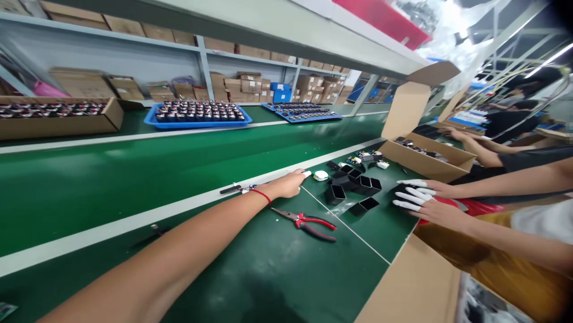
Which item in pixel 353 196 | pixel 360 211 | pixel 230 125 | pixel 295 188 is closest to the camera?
pixel 295 188

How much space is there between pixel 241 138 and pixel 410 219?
0.697m

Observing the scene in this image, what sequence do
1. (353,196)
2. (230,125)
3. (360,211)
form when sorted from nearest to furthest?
(360,211) < (353,196) < (230,125)

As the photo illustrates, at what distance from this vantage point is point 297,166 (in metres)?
0.511

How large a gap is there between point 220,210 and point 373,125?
170.2cm

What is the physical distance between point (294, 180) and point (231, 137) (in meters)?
0.451

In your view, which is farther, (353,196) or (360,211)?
(353,196)

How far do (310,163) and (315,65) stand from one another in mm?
4197

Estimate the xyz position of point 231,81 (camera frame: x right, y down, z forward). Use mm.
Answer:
(-963, -1931, 2584)

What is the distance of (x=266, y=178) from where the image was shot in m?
0.421

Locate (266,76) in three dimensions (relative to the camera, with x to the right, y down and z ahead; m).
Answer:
(-0.384, -2.376, 2.986)

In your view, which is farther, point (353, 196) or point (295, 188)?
point (353, 196)

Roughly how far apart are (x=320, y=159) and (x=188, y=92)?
9.997 ft

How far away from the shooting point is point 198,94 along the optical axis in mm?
2471

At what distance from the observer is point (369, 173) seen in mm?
571

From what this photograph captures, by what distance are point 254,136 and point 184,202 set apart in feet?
1.449

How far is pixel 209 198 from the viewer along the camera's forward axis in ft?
1.114

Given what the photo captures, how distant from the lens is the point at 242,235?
11.86 inches

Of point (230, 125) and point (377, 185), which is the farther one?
point (230, 125)

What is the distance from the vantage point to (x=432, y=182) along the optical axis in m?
0.427

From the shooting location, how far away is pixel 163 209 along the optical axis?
0.308 meters

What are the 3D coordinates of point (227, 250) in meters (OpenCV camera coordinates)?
(-0.113, 0.238, 0.280)

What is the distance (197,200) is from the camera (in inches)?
13.14
